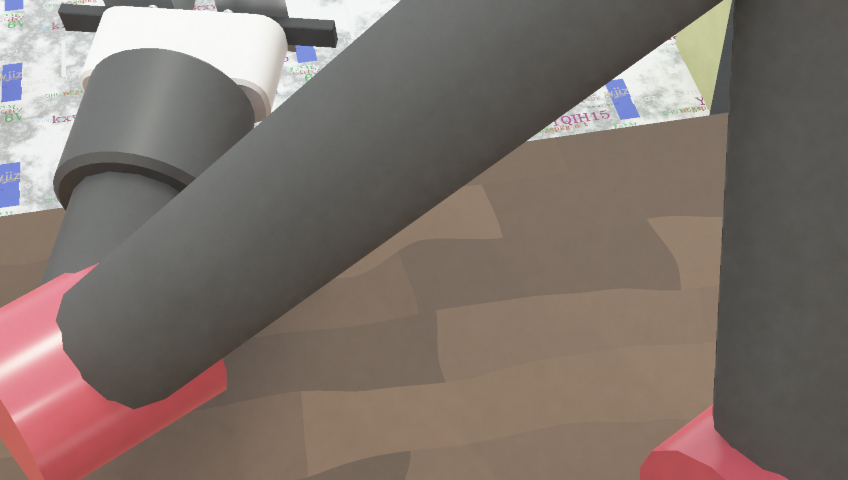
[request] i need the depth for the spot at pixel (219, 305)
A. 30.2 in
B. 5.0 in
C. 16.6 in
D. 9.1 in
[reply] C
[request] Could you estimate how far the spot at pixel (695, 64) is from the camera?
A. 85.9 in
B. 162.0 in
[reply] A
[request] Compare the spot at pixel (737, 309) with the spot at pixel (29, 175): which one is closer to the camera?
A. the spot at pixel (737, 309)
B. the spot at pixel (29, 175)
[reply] A
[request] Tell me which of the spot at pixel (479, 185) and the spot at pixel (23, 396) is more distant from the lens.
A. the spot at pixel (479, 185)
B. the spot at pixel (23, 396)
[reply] A
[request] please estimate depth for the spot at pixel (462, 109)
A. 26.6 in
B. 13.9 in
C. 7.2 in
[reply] B
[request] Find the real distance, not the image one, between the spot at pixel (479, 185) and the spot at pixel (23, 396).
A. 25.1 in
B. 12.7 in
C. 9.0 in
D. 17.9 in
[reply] B
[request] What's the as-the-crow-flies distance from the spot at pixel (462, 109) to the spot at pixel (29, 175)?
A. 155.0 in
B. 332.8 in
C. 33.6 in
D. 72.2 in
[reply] D
